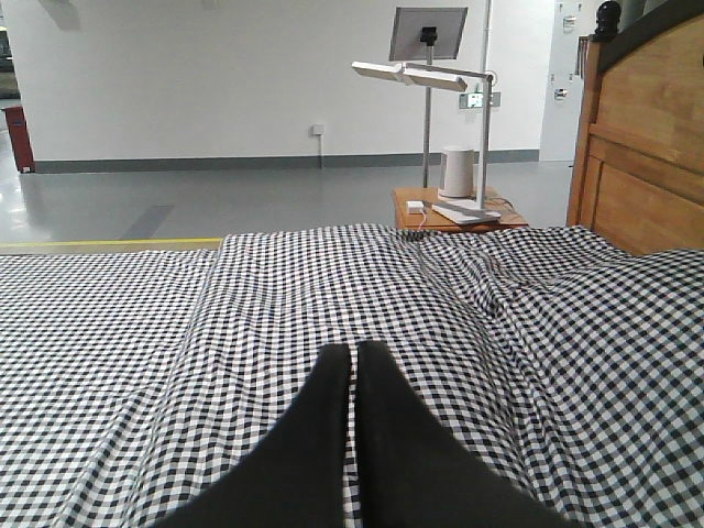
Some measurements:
1. Depth of point (x=288, y=251) minus depth of point (x=605, y=474)?
1) 1.093m
2) 0.662m
3) 0.401m
4) 1.805m
2)
2. What depth would a depth sensor at the camera report for the tall lamp at (x=425, y=76)?
1) 0.961m
2) 1.533m
2)
3. Is the wooden headboard at (x=650, y=153) farther from the camera than point (x=553, y=419), or is it the other way around?
1) the wooden headboard at (x=650, y=153)
2) point (x=553, y=419)
1)
4. please estimate depth for point (x=47, y=283)
1) 2.901m
2) 1.364m
2)
5. What's the range from the camera to point (x=143, y=327)?
1) 2.690m
2) 1.752m
3) 4.132m
4) 1.141m
4)
6. Could you estimate how far point (x=284, y=317) is from the camera?
1) 0.691m
2) 0.467m
3) 1.022m
3)
7. Depth estimate for point (x=26, y=348), please.
1) 1.080m
2) 0.177m
3) 0.591m
4) 0.323m
1)
